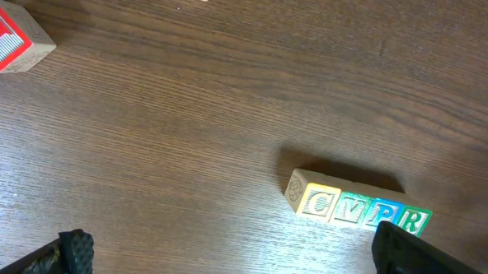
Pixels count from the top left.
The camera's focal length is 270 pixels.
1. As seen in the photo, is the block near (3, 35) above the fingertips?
yes
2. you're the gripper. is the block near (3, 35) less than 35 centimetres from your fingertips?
yes
